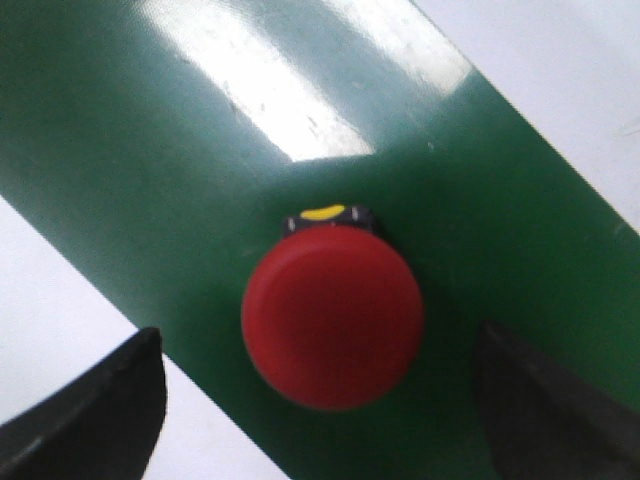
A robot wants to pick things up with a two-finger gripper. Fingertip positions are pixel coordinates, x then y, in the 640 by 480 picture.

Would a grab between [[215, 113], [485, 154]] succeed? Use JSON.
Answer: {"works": false, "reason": "misses"}

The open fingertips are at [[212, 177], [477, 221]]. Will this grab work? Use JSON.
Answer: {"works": false, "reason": "slips"}

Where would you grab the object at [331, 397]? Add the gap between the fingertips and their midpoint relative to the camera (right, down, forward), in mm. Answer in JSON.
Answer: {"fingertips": [[223, 285], [451, 302]], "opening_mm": 65, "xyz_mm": [5, 19, 140]}

